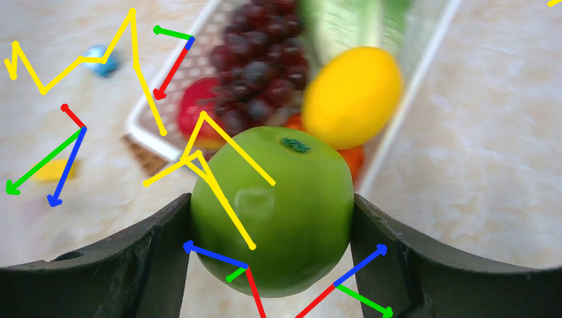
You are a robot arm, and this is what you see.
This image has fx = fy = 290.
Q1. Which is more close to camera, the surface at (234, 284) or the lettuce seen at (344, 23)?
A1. surface at (234, 284)

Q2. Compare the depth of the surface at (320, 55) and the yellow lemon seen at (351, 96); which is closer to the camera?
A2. yellow lemon seen at (351, 96)

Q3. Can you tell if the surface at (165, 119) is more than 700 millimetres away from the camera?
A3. no

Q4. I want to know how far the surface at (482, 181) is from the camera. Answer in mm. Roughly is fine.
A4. 268

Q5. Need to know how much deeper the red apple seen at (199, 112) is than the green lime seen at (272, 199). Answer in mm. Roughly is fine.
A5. 147

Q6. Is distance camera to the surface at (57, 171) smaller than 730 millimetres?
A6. yes

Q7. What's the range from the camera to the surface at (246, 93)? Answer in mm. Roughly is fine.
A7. 223

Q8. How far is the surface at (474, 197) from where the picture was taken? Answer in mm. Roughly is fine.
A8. 265

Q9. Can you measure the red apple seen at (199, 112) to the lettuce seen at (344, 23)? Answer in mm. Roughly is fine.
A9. 149

